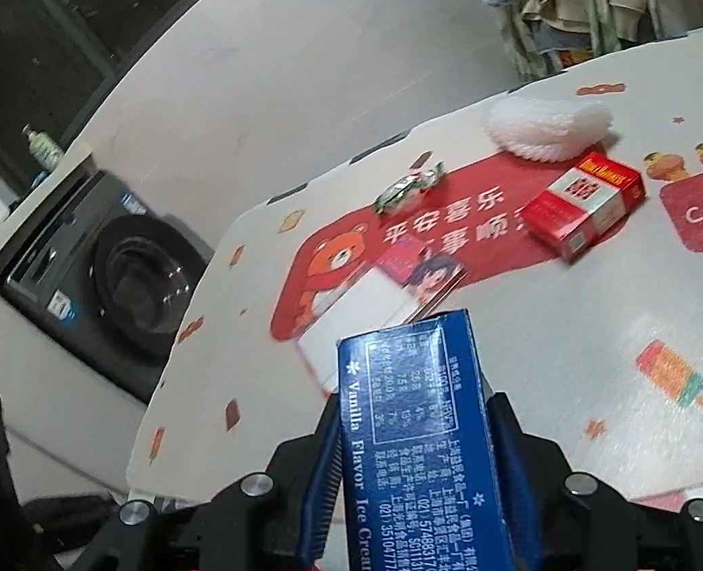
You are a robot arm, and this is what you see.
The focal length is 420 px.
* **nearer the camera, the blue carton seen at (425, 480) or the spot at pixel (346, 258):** the blue carton seen at (425, 480)
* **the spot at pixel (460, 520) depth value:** 7.9 cm
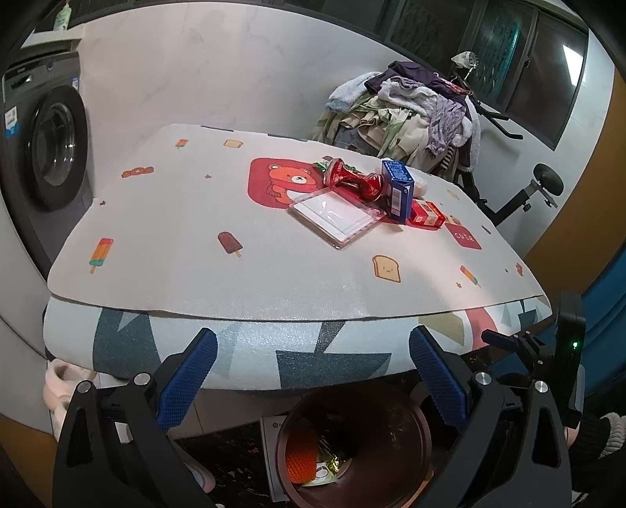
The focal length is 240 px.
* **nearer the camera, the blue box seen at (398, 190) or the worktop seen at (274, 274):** the worktop
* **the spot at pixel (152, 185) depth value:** 30.0 cm
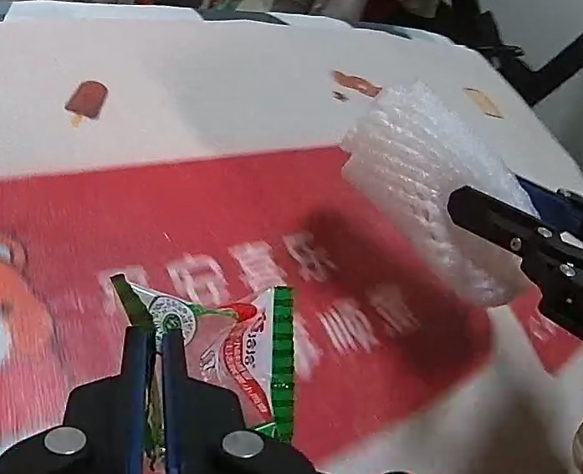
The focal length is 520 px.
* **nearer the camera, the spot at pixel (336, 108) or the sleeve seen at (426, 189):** the sleeve seen at (426, 189)
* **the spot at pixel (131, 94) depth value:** 30.1 cm
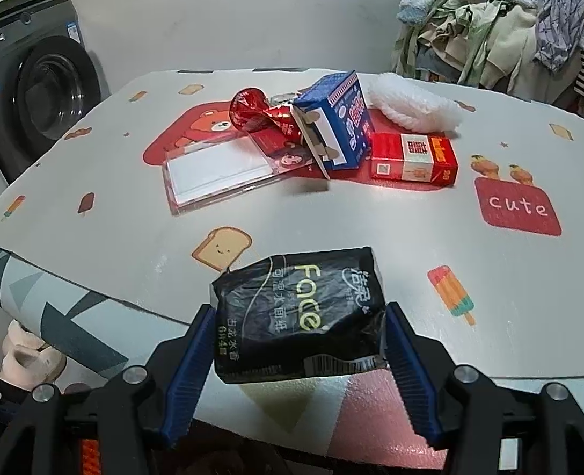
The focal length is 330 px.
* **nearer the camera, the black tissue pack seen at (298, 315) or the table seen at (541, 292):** the black tissue pack
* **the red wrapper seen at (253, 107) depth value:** 34.8 cm
